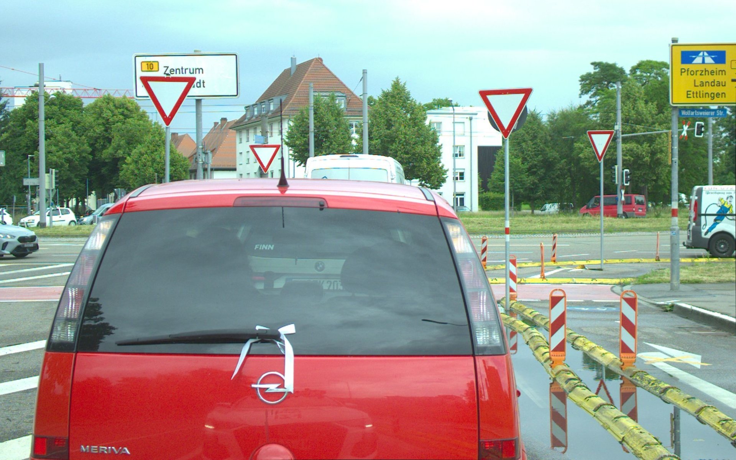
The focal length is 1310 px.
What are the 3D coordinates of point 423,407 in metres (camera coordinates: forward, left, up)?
(3.97, -0.17, -0.55)

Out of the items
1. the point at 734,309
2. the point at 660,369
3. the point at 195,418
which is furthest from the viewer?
the point at 734,309

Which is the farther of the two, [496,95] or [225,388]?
[496,95]

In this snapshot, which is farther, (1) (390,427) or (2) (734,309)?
(2) (734,309)

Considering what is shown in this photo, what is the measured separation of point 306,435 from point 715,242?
106ft

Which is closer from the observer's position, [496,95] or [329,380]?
[329,380]

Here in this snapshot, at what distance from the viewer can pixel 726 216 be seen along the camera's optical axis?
34680 mm

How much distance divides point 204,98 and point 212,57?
2.42 ft

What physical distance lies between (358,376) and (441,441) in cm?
32

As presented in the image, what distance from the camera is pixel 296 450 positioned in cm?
389

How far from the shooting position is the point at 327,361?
4.01 meters

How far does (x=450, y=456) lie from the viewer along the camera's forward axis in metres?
3.98

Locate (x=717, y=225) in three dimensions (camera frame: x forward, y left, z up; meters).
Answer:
(34.75, -9.31, 0.00)

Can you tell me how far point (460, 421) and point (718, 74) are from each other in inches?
803

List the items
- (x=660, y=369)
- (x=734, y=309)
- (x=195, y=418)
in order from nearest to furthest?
1. (x=195, y=418)
2. (x=660, y=369)
3. (x=734, y=309)

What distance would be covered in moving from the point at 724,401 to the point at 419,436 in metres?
7.20

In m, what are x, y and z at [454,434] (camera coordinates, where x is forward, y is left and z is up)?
(3.96, -0.27, -0.63)

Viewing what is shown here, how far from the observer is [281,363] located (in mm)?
4026

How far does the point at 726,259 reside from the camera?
33359 millimetres

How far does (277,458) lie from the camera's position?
3906 mm

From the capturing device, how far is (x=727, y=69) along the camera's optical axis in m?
23.2

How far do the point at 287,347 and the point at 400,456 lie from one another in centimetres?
47

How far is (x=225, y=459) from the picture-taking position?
3912 millimetres
